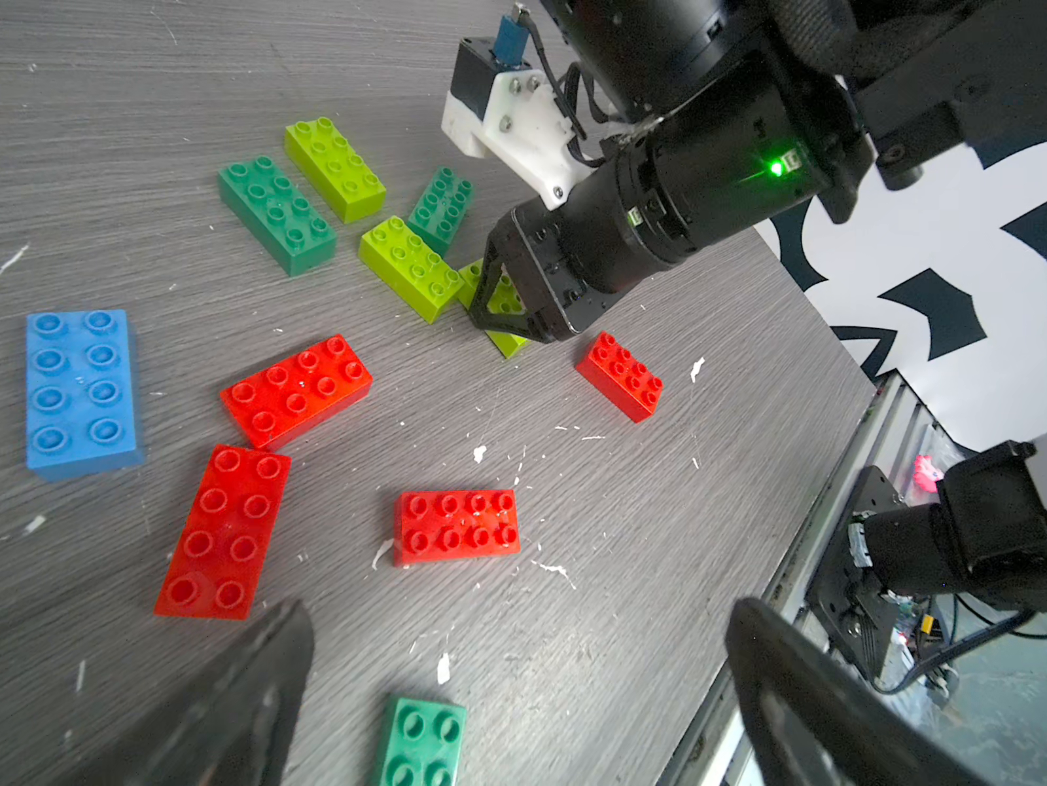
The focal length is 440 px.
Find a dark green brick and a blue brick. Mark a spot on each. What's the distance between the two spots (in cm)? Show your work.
Dark green brick: at (423, 741), depth ≈ 18.1 cm
Blue brick: at (80, 390), depth ≈ 17.8 cm
Gap across the image ≈ 19.4 cm
Depth gap = 18.1 - 17.8 = 0.3 cm
Straight-line distance = √(gap across the image² + depth gap²) = √(19.4² + 0.3²) = 19.4 cm
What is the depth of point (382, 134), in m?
0.350
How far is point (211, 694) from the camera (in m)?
0.067
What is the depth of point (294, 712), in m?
0.091
